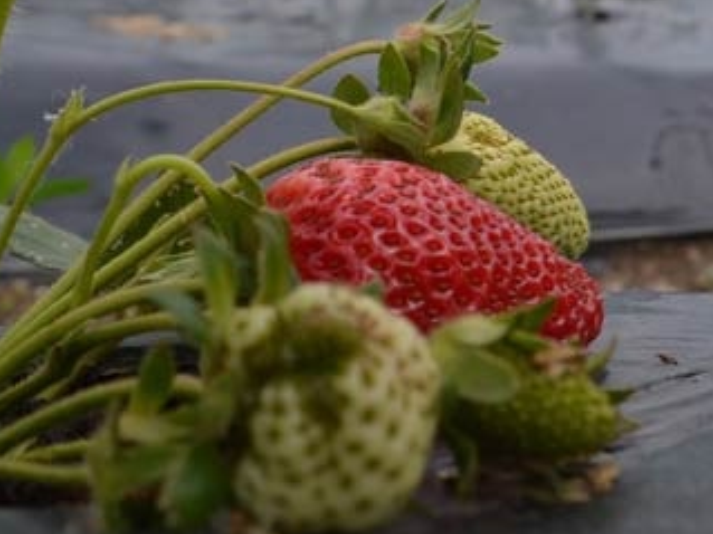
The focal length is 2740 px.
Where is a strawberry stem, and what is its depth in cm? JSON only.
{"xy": [244, 124], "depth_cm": 38.6}
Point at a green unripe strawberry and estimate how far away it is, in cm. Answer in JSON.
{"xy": [331, 412], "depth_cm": 30.4}
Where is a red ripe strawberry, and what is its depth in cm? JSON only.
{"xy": [428, 244], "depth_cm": 35.8}
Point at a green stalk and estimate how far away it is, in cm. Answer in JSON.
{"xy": [150, 244], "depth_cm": 37.0}
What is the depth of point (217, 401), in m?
0.305
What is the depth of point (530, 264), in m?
0.368
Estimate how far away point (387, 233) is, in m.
0.357
